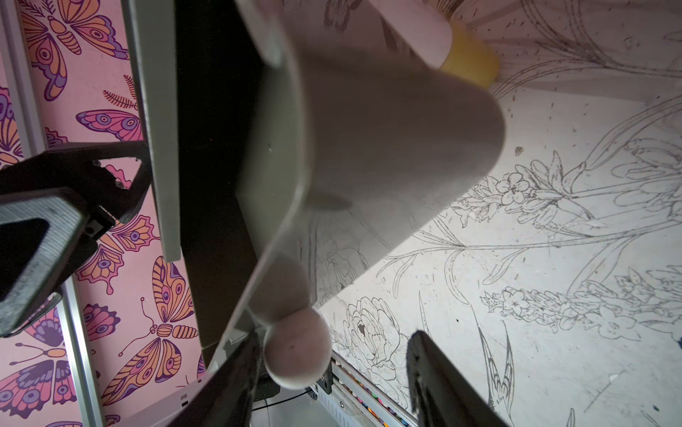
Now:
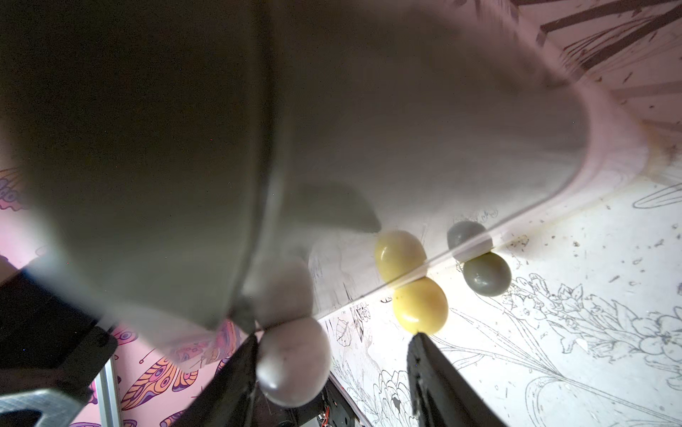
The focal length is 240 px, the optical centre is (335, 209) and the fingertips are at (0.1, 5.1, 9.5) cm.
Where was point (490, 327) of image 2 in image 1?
[418, 229]
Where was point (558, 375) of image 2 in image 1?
[461, 246]
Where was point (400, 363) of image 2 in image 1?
[361, 291]
